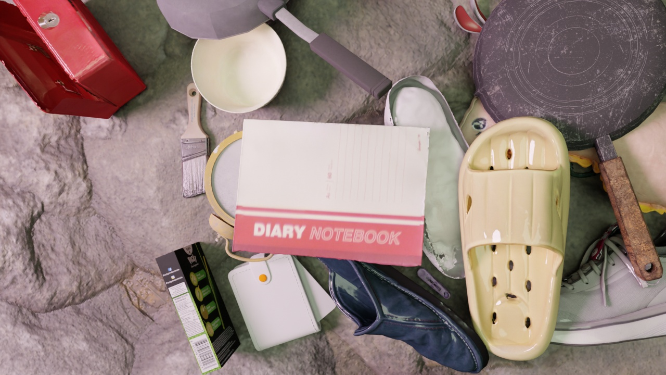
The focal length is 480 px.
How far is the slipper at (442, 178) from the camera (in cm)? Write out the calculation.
Edge pixels: (404, 78), (464, 277)
True size across the view ≈ 24.7 cm
Size in pixels = √((464 - 404)² + (277 - 78)²) = 208 px
Distance = focal length · true size / size in pixels = 480 · 24.7 / 208 = 57.0 cm
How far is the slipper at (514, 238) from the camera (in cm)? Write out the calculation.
Edge pixels: (514, 117), (513, 360)
True size across the view ≈ 25.0 cm
Size in pixels = √((514 - 513)² + (360 - 117)²) = 243 px
Distance = focal length · true size / size in pixels = 480 · 25.0 / 243 = 49.4 cm
